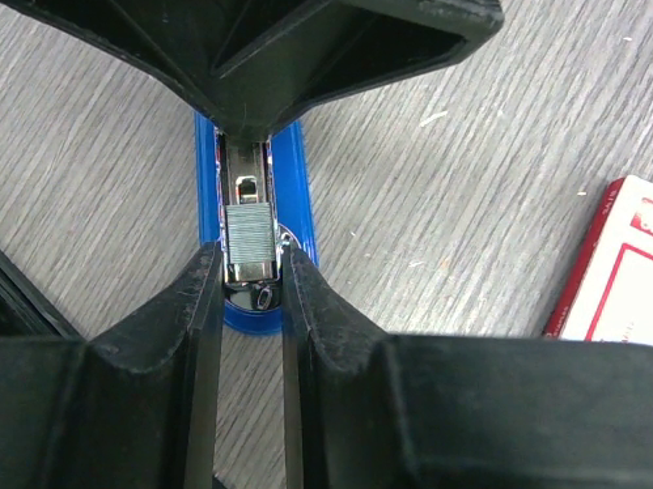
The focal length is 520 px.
- Robot, how far are your fingertips from the box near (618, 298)? Report lengths in mm. Roughly is fine.
- 104 mm
